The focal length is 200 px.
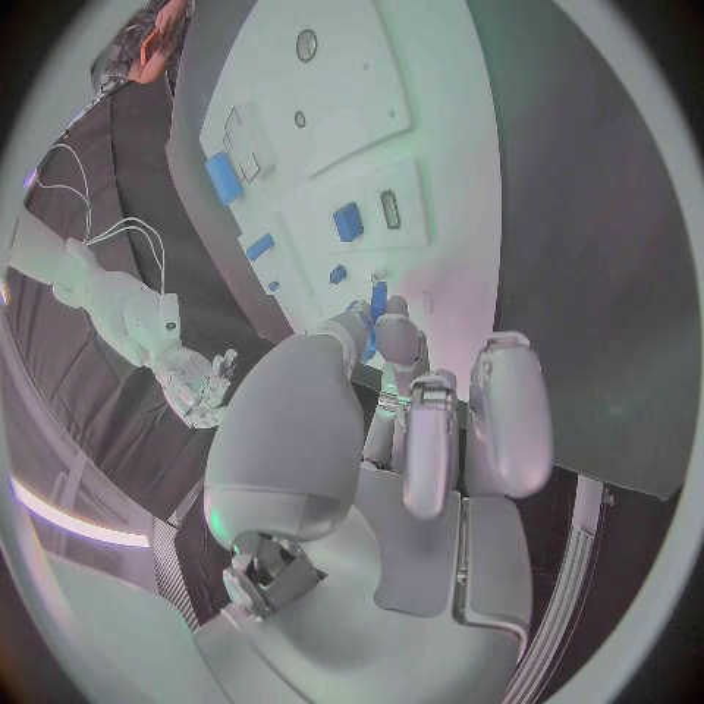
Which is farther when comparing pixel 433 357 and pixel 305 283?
pixel 305 283

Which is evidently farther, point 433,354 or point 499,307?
point 433,354

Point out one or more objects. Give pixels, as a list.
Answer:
- board (442,90)

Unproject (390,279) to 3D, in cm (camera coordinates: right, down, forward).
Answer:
(3.4, -5.9, 18.8)

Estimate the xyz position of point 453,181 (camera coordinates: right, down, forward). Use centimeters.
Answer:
(6.3, -8.8, 10.0)

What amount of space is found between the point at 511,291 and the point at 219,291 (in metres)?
1.34

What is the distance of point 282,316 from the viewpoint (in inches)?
18.00

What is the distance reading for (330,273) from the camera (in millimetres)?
216

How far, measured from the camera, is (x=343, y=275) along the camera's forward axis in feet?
0.73

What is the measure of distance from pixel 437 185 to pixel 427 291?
76 mm

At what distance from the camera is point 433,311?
0.586 ft

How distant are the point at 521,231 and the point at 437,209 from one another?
0.06 meters

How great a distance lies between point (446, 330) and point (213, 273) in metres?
1.25

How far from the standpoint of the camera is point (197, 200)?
1.202 feet

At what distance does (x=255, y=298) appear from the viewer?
1.669 ft

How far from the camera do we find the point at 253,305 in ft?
1.88

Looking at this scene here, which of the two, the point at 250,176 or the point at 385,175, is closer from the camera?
the point at 385,175

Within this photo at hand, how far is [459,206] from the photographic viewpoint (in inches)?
4.25
